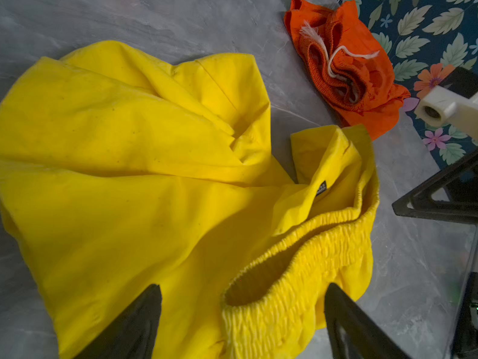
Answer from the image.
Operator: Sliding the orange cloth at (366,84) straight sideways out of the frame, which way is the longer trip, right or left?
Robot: Left
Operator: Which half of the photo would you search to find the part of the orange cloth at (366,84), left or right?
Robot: Right
